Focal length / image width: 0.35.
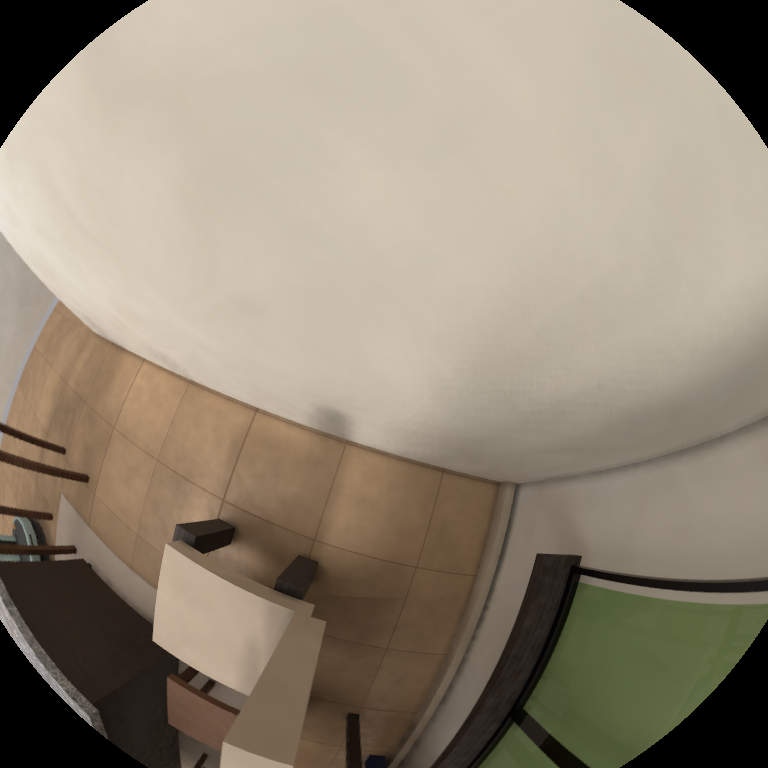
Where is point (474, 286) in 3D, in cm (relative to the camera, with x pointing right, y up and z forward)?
(9.4, 10.1, 25.8)

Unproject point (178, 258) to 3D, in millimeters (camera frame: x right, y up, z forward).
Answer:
(-343, 209, 327)

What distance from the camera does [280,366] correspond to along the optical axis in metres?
0.641

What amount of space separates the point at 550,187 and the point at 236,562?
62.10 inches

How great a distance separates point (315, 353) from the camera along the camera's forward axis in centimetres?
51.6

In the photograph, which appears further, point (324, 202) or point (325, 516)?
point (325, 516)

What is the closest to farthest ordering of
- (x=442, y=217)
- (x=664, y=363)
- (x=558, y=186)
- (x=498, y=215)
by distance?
(x=558, y=186) < (x=498, y=215) < (x=442, y=217) < (x=664, y=363)

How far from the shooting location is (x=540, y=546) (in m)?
0.835

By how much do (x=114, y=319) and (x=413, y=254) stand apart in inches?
54.02

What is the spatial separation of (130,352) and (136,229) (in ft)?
5.735

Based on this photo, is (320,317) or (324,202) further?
(320,317)

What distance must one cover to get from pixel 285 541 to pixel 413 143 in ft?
4.574

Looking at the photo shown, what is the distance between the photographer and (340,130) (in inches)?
5.55

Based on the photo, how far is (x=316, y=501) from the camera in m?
1.167

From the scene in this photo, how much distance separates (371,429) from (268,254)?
2.425 feet

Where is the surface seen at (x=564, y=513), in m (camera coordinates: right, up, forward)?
(0.685, -0.492, 0.790)

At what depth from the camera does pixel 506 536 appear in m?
1.109

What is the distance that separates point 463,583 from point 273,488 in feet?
3.464

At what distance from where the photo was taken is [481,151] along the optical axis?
0.437 feet

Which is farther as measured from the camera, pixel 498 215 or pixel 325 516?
pixel 325 516

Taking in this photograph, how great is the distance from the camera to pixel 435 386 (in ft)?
1.626

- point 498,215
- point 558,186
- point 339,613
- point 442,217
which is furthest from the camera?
point 339,613

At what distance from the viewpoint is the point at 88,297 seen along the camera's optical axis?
24.79 inches
